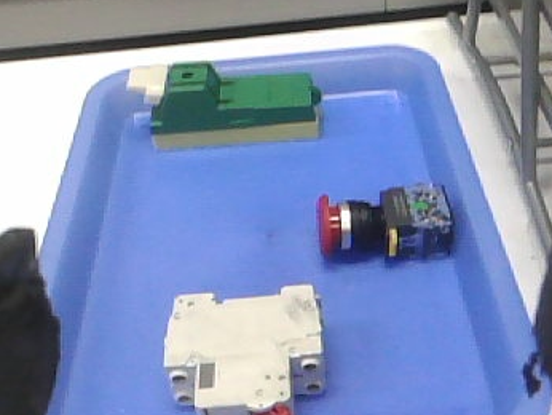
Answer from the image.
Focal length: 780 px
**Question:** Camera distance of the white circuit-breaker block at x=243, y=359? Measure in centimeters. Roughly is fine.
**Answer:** 38

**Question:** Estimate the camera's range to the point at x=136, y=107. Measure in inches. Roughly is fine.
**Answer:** 23

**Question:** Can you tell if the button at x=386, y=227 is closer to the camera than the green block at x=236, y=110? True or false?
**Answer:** True.

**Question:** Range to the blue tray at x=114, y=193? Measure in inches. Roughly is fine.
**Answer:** 21

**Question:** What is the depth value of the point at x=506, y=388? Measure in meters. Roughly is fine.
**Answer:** 0.38

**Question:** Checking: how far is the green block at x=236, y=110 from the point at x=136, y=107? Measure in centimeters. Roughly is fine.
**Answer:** 9

